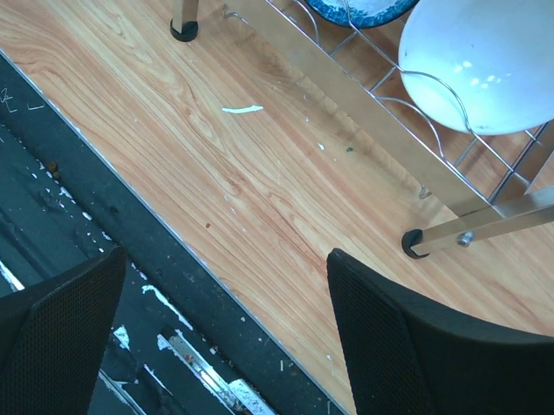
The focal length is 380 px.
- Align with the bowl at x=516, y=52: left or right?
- Right.
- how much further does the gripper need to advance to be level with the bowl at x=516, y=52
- Approximately 0.157 m.
